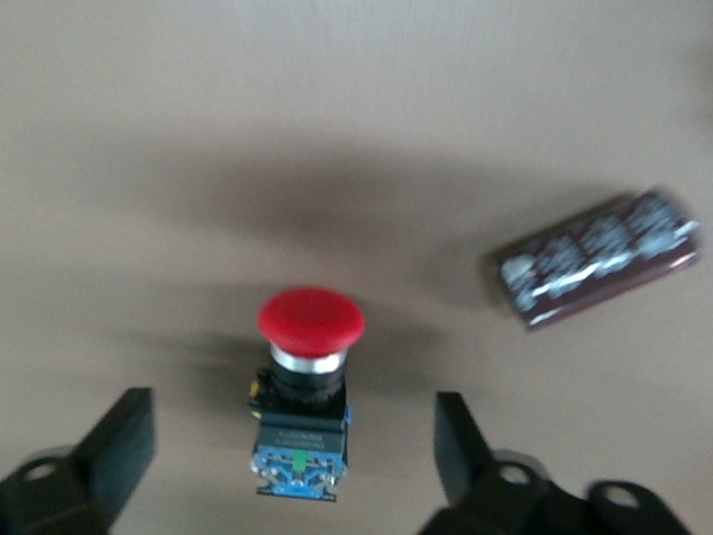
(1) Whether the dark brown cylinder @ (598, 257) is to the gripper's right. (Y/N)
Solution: Y
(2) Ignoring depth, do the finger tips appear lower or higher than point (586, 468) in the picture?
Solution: higher
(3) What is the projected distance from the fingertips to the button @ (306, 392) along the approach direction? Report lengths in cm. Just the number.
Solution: 2.0
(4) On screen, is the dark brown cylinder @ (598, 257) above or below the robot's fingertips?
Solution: above
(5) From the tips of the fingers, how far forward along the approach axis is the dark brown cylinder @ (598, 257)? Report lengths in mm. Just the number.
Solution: 9
